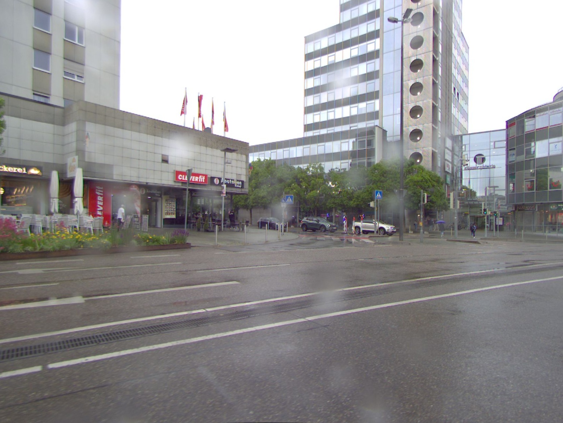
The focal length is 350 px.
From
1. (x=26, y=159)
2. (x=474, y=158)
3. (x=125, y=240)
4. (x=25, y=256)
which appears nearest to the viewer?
(x=25, y=256)

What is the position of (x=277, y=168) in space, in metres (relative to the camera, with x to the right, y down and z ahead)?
(-0.73, -7.57, 63.49)

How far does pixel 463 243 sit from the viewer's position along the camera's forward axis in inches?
776

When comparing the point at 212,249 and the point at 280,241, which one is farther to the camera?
the point at 280,241

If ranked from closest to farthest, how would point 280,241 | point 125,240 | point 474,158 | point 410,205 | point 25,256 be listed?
1. point 25,256
2. point 125,240
3. point 280,241
4. point 410,205
5. point 474,158

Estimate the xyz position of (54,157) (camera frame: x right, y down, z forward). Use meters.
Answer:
(-14.75, -3.38, 21.98)

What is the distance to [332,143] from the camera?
64.1 meters

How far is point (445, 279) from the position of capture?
8.10m

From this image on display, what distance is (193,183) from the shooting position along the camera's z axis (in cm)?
2786

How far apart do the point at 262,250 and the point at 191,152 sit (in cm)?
1718

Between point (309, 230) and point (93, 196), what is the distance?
1549 cm

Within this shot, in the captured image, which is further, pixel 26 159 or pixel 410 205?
pixel 410 205

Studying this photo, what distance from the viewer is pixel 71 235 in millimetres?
11009

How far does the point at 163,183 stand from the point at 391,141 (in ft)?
57.2

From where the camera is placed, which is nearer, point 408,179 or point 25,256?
point 25,256

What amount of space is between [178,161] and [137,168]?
3.49 metres

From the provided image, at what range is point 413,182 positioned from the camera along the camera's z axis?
4659 centimetres

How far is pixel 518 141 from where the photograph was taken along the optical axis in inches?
1938

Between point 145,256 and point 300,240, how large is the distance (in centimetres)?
1730

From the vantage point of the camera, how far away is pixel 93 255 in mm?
10380

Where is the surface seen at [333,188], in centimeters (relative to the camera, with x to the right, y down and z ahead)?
(814, -345, 5484)

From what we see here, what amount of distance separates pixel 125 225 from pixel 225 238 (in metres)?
6.34

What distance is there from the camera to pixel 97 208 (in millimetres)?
22801
